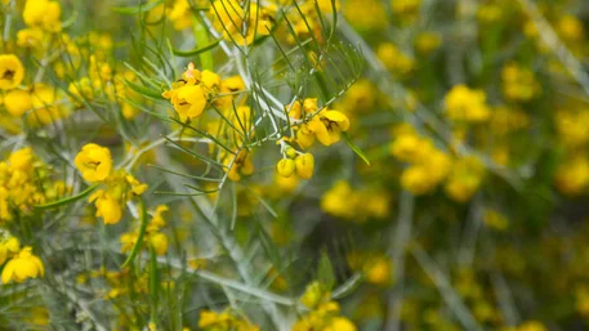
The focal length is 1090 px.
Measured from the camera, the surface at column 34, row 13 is 471 mm away.
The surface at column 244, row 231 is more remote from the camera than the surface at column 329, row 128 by 130 mm.
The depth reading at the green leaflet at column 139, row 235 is 423 mm.
